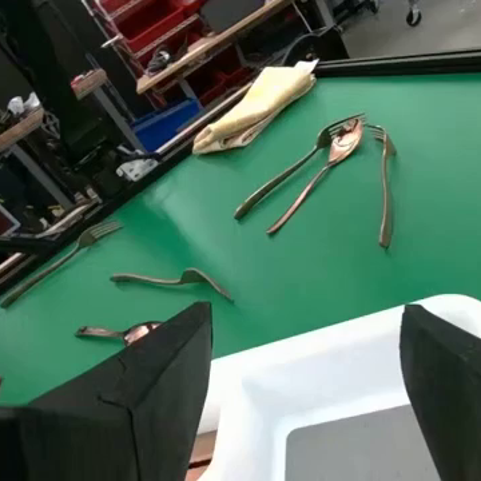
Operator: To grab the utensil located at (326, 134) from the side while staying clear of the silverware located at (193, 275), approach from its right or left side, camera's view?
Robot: right
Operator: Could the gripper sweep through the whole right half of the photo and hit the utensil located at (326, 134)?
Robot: yes
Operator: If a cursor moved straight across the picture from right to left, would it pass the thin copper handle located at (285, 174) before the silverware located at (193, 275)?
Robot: yes
